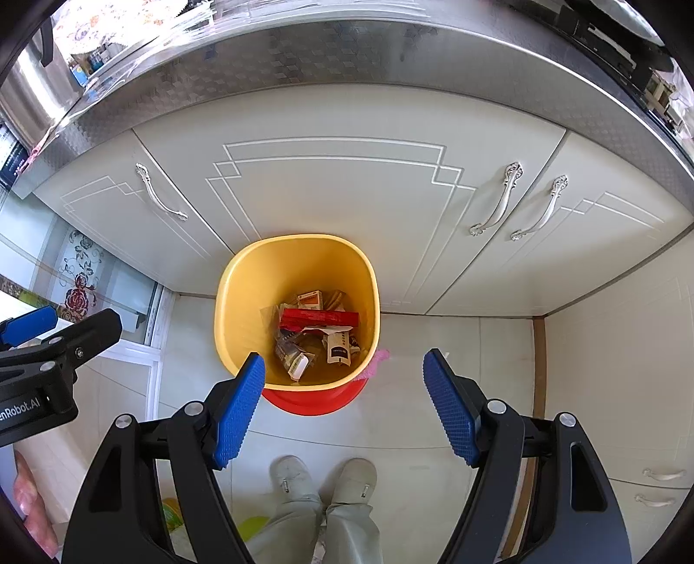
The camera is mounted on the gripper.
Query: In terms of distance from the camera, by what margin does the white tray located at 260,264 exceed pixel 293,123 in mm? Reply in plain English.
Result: I don't see a white tray.
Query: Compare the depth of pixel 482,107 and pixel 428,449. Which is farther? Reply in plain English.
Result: Pixel 428,449 sits farther back.
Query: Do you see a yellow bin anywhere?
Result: Yep.
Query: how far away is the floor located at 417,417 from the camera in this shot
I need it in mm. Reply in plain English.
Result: That's 708 millimeters.
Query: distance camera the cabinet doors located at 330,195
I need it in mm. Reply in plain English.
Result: Close to 293 millimeters.
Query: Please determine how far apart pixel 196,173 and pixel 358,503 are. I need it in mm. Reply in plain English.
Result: I'd say 815 millimeters.
